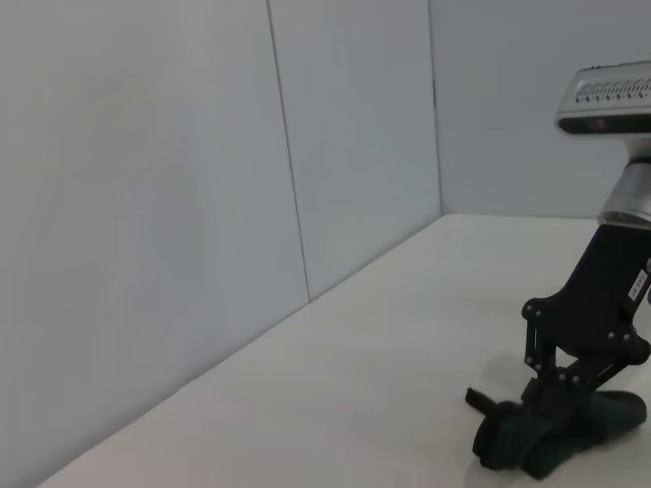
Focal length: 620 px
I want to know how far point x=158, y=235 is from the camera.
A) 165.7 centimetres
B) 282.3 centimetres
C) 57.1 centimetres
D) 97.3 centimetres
C) 57.1 centimetres
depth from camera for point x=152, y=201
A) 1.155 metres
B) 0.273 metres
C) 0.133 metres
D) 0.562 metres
D) 0.562 metres
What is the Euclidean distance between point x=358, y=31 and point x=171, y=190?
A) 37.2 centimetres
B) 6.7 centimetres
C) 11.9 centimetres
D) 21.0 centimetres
A) 37.2 centimetres
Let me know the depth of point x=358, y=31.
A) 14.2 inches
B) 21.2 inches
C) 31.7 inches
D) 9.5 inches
C) 31.7 inches
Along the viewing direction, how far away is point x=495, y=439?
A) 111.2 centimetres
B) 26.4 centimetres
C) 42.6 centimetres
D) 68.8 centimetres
C) 42.6 centimetres
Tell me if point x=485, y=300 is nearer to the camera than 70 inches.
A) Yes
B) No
A) Yes
